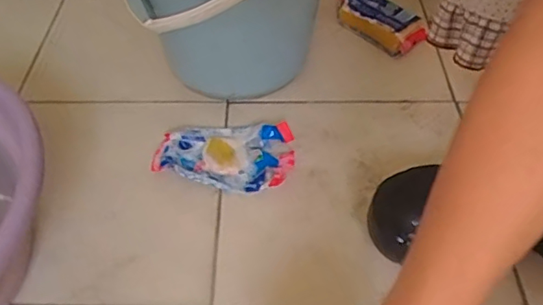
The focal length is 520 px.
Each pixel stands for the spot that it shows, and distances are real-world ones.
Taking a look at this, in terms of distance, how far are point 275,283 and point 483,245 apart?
27.0cm

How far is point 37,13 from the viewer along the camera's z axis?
0.92 m

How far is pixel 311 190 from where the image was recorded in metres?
0.60

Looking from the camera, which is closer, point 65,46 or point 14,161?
point 14,161

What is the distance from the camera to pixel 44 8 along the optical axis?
92.3 cm

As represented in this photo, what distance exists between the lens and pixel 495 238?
0.29 m

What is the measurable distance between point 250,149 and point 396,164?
176 mm

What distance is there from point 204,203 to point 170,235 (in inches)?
2.29

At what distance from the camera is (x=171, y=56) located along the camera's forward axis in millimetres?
652

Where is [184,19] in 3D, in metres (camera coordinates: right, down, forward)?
(-0.096, -0.147, 0.570)

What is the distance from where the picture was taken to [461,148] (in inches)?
11.56

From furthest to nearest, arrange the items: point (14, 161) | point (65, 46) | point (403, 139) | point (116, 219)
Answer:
point (65, 46) → point (403, 139) → point (116, 219) → point (14, 161)

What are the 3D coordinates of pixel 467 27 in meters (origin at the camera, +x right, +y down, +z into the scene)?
(0.169, -0.108, 0.467)

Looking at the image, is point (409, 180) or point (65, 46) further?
point (65, 46)

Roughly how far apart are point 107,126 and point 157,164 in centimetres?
13.2

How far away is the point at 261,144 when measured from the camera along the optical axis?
64.6cm

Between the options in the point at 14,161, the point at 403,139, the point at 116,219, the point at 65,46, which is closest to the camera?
the point at 14,161

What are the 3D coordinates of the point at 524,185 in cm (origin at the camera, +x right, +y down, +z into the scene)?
(13.2, 1.7, 28.5)

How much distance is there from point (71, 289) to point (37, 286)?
0.121ft

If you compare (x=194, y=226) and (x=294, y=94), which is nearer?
(x=194, y=226)

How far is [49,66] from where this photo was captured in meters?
0.75

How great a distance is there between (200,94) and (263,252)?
0.857 feet

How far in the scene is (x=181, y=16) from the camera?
0.57m
